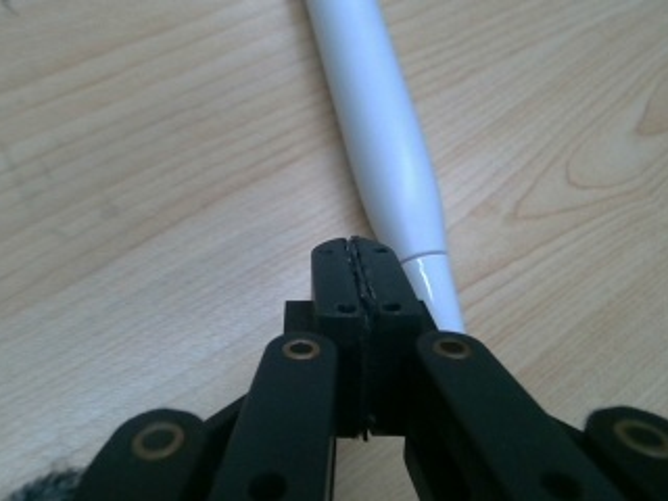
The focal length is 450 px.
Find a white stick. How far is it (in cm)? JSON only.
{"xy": [393, 174], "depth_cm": 14.0}
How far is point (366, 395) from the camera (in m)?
0.080
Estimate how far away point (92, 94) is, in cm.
15.8
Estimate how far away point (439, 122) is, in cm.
16.9
